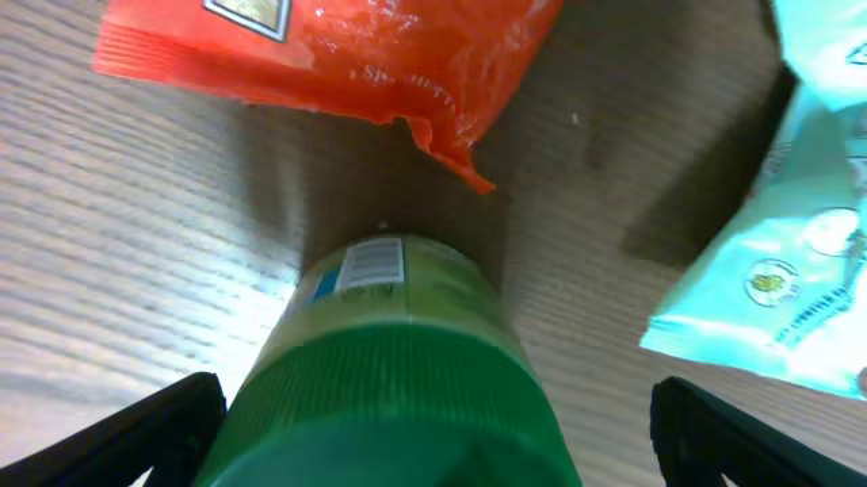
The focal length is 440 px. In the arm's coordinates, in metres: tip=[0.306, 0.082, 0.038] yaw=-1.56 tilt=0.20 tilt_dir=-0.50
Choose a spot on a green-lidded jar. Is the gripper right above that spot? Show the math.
Green-lidded jar: pixel (389, 399)
Spot straight below the gripper: (417, 302)
Offset right in the image: about -0.009 m
Offset up in the image: about 0.021 m, after correcting for the viewing angle (in raw pixels, the point is below the landing spot)
Image right, in the arm's axes = (cos(yaw), sin(yaw)) = (cos(-1.56), sin(-1.56)) = (0.011, -1.000)
Image up, in the arm's axes = (-sin(yaw), cos(yaw)) = (1.000, 0.011)
Move = offset right * image right + offset up * image up = -0.009 * (0.011, -1.000) + 0.021 * (1.000, 0.011) = (0.021, 0.009) m
New position = tip + move = (0.306, 0.082) + (0.021, 0.009) = (0.327, 0.091) m
Length of the move = sqrt(0.021^2 + 0.009^2) = 0.023 m
Lined up (within 0.02 m)? 0.023 >= 0.02, so no
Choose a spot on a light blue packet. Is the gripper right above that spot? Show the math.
Light blue packet: pixel (763, 310)
Spot straight below the gripper: (417, 302)
Offset right in the image: about 0.092 m
Offset up in the image: about 0.009 m
Image right, in the arm's axes = (cos(yaw), sin(yaw)) = (cos(-1.56), sin(-1.56)) = (0.011, -1.000)
Image up, in the arm's axes = (-sin(yaw), cos(yaw)) = (1.000, 0.011)
Move = offset right * image right + offset up * image up = 0.092 * (0.011, -1.000) + 0.009 * (1.000, 0.011) = (0.010, -0.092) m
New position = tip + move = (0.306, 0.082) + (0.010, -0.092) = (0.316, -0.010) m
Length of the move = sqrt(0.010^2 + (-0.092)^2) = 0.093 m
Lined up (within 0.02 m)? 0.093 >= 0.02, so no
